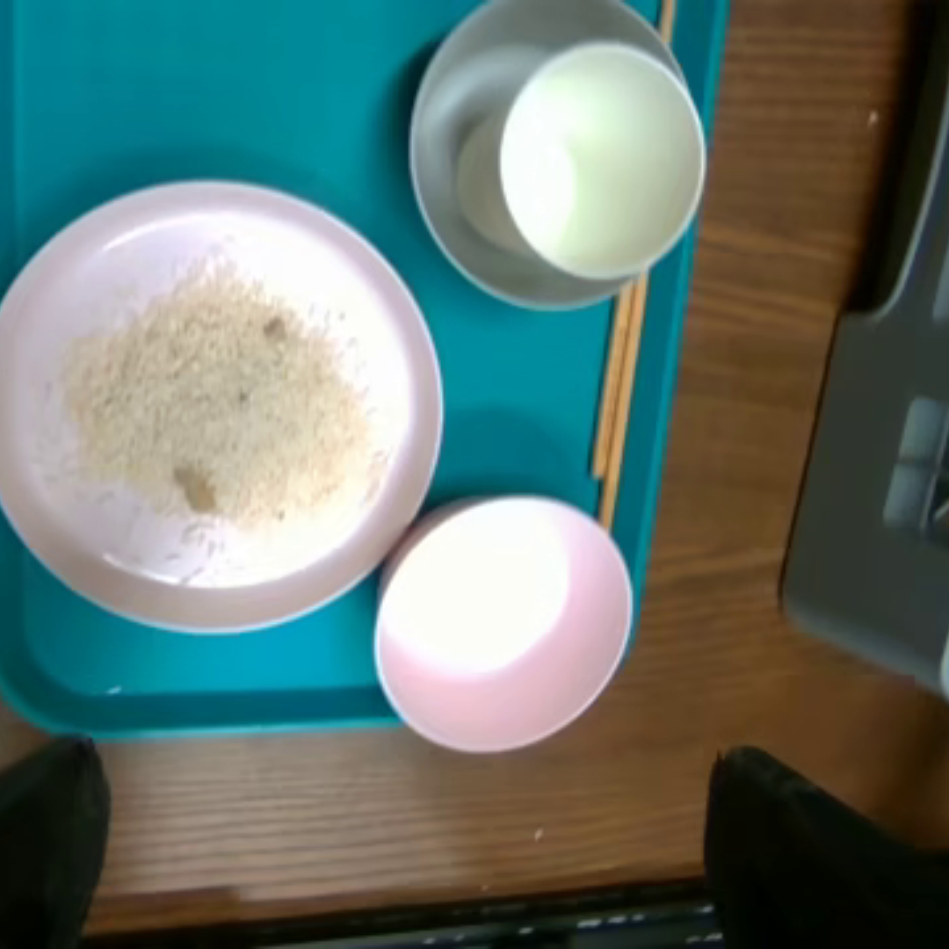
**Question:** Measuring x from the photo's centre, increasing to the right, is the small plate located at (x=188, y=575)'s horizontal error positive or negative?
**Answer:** Negative

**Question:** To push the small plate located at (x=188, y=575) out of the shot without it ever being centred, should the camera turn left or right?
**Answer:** Right

